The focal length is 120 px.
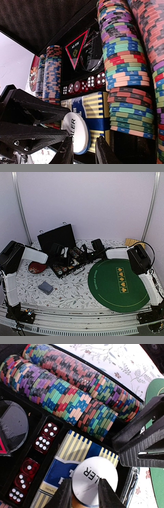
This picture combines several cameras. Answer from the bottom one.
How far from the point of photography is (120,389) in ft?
0.452

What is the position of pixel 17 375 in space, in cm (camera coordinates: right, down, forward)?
(-6.6, -5.2, 10.0)

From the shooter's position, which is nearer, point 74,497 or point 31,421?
point 74,497

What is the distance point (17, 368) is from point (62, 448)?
0.096 meters

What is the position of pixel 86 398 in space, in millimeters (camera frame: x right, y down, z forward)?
(5, -28, 115)

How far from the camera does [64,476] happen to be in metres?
0.101

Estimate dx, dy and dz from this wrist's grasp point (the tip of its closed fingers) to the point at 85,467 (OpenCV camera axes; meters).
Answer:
(0.000, -0.015, 0.001)

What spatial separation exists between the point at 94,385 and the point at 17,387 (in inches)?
3.43

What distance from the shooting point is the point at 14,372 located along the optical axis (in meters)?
0.099

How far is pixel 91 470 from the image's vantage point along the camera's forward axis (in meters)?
0.097

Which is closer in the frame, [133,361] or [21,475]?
[21,475]

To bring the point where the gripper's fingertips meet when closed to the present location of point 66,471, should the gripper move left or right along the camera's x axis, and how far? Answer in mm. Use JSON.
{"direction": "left", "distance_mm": 17}

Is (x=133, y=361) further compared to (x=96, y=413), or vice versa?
(x=133, y=361)

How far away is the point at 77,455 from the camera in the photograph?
11.0 centimetres

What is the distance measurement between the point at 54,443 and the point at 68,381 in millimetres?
75

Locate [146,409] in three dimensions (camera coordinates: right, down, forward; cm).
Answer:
(6.8, -1.7, 10.9)

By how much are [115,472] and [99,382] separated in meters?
0.102

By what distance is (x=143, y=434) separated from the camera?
8.3cm

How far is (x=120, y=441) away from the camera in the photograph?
112 millimetres

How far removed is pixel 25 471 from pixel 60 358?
0.130 metres

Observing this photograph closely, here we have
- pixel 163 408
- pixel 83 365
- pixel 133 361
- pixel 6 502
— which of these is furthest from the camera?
pixel 133 361

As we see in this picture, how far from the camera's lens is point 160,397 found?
0.105 m

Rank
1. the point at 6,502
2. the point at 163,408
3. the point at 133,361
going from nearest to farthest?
the point at 6,502, the point at 163,408, the point at 133,361

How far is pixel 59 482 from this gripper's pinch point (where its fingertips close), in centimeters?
2.4

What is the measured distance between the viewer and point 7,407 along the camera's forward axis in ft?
0.374

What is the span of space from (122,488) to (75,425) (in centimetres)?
8.3

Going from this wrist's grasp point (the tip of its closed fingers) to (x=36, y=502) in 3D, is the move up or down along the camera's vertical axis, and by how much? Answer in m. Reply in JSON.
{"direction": "down", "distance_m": 0.019}
